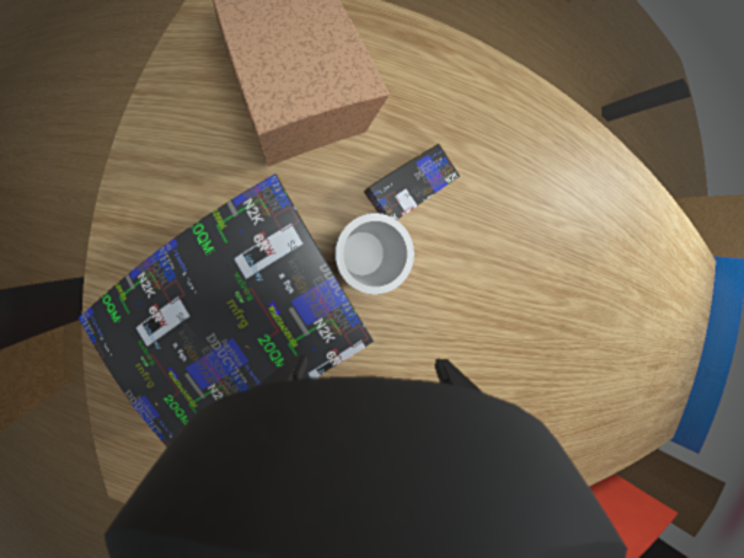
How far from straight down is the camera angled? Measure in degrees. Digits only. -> 15
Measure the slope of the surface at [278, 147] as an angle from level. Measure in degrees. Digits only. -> 90
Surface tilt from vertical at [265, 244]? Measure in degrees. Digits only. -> 90
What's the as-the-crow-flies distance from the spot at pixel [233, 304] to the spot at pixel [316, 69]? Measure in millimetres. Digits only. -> 135
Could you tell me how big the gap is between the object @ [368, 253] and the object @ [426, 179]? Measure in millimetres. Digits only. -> 8
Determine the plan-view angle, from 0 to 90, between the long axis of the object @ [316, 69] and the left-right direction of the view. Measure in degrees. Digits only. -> 67
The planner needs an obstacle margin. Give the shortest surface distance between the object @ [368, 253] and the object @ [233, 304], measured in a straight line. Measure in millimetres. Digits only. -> 5
